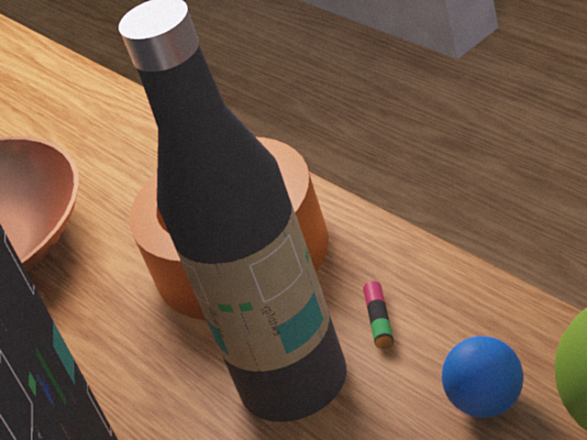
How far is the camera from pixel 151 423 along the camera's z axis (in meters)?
0.677

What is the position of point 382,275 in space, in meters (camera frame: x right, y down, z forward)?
(0.051, 0.032, 0.718)

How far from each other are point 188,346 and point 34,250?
0.119 metres

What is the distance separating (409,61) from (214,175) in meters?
1.739

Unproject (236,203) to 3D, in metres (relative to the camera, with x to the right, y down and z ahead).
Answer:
(-0.026, -0.007, 0.565)

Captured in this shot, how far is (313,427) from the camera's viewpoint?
0.646 metres

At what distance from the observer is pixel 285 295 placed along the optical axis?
603mm

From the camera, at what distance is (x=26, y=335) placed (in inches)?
21.95

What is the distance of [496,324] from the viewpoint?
0.667m

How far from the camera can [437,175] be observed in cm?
200.1

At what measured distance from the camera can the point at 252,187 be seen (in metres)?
0.567

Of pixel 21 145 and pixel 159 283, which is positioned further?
pixel 21 145

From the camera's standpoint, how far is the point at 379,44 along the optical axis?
7.640 feet

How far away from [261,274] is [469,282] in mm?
154

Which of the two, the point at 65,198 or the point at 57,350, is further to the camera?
the point at 65,198

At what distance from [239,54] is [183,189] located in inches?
74.43

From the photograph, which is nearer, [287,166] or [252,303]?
[252,303]
